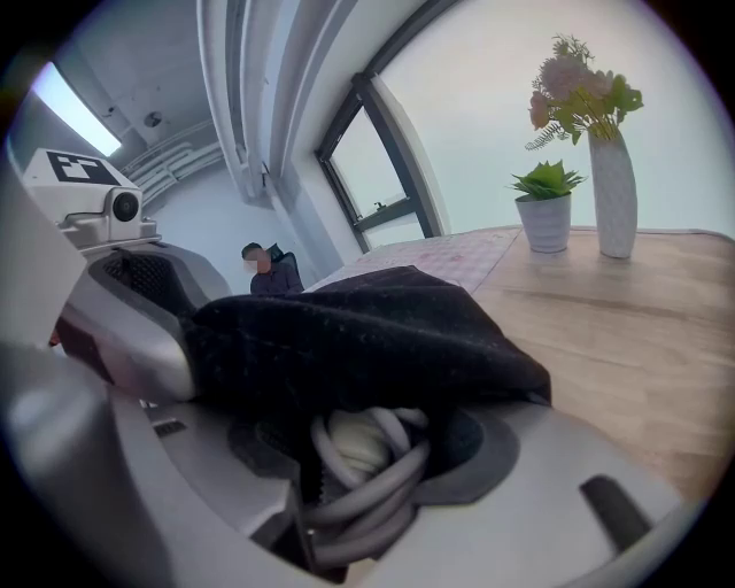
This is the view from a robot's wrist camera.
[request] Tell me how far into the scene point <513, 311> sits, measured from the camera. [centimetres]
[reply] 18.1
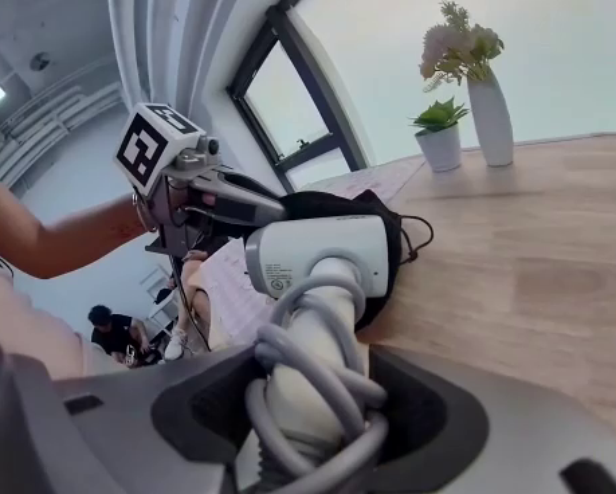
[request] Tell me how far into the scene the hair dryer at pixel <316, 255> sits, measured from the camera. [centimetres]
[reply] 13.0
